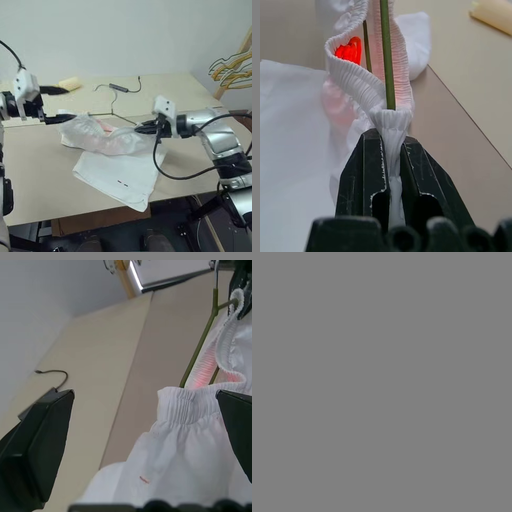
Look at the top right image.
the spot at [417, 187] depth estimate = 6.1 centimetres
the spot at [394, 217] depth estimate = 7.0 centimetres
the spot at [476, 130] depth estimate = 32.4 centimetres
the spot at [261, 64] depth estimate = 28.8 centimetres
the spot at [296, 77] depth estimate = 29.1 centimetres
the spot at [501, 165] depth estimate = 30.1 centimetres
